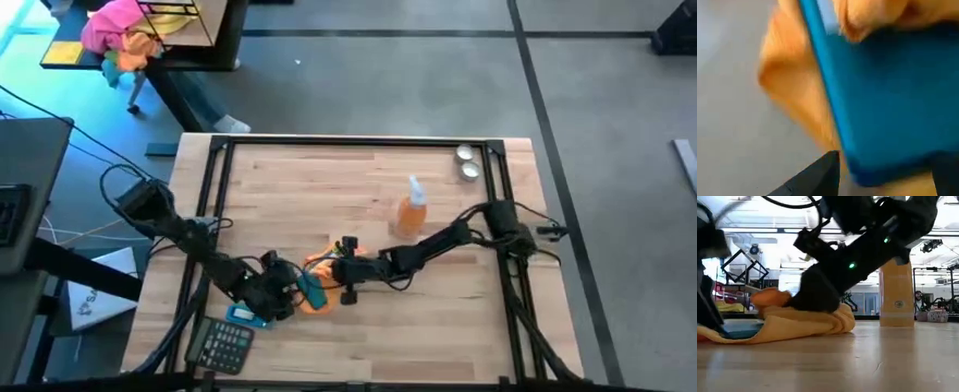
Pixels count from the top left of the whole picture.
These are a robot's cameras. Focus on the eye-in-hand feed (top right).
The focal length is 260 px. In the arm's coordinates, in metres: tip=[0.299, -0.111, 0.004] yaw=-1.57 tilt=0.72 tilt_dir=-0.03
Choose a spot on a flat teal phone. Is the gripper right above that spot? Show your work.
Flat teal phone: pixel (939, 83)
Going straight down, the gripper lands at: (885, 162)
Error right in the picture: about 0.027 m
Error up in the picture: about 0.037 m
Picture right, in the arm's axes = (cos(yaw), sin(yaw)) = (cos(-1.57), sin(-1.57)) = (0.001, -1.000)
Picture up, in the arm's axes = (-sin(yaw), cos(yaw)) = (1.000, 0.001)
Move = error right * picture right + error up * picture up = 0.027 * (0.001, -1.000) + 0.037 * (1.000, 0.001) = (0.037, -0.027) m
New position = tip + move = (0.299, -0.111) + (0.037, -0.027) = (0.336, -0.138) m
Length of the move = sqrt(0.037^2 + (-0.027)^2) = 0.046 m
Lined up (within 0.02 m)? 0.046 >= 0.02, so no
